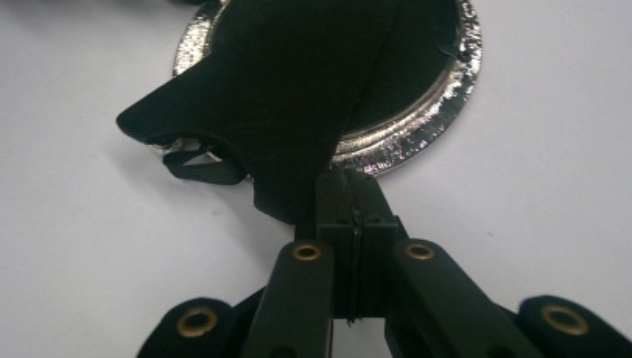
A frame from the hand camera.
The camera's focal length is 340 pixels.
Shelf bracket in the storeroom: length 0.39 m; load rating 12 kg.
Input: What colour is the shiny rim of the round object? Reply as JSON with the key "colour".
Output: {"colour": "silver"}
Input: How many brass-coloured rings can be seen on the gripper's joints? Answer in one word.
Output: Four
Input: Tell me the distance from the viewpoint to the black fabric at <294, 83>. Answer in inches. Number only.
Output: 4.8
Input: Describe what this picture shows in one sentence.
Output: A black gripper reaches towards a dark, flat item with a strap that lies over a round, shiny-rimmed plate on a pale surface.
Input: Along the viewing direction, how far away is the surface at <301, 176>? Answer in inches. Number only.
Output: 3.8
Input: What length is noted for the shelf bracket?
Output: 0.39 m
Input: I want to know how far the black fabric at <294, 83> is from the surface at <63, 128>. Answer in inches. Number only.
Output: 3.4
